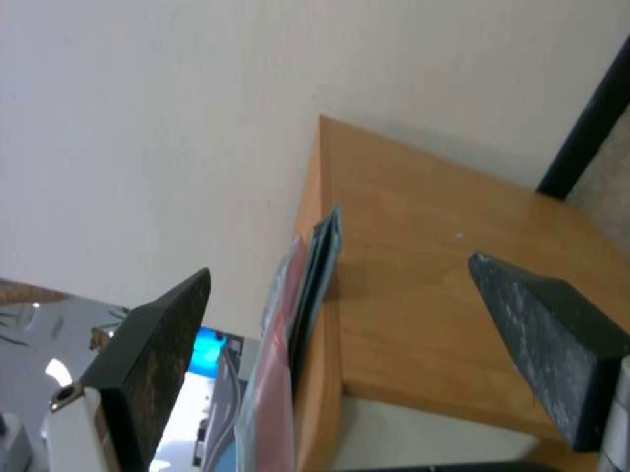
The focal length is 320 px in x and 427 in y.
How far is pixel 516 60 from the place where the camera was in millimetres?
462

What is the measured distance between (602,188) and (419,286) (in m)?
0.424

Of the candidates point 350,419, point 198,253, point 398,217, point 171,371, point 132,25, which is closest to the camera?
point 171,371

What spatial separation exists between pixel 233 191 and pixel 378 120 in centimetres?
25.6

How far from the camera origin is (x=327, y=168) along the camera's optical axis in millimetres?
371

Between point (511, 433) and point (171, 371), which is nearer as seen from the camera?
point (171, 371)

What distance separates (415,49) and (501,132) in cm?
18.0

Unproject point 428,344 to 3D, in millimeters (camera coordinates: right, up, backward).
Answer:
(85, -61, -243)

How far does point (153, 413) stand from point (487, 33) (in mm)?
521

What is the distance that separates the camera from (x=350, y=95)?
479 mm

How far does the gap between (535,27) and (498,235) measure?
0.235 m

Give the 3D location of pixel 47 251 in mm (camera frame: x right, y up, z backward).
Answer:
(-509, -20, -600)

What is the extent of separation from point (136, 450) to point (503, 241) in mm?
417

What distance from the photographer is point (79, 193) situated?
0.546 m

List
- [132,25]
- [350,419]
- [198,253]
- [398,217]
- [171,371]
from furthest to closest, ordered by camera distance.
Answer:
[198,253] > [132,25] > [398,217] > [350,419] > [171,371]

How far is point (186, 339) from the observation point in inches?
4.06

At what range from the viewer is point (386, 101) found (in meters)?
0.485

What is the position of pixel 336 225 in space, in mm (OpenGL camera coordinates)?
(13, 6, -219)

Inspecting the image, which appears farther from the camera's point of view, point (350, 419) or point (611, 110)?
point (611, 110)

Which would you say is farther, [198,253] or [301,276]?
[198,253]

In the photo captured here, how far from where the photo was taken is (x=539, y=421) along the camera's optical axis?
0.741ft

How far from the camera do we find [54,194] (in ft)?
1.793

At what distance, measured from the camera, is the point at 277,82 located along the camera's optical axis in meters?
0.470
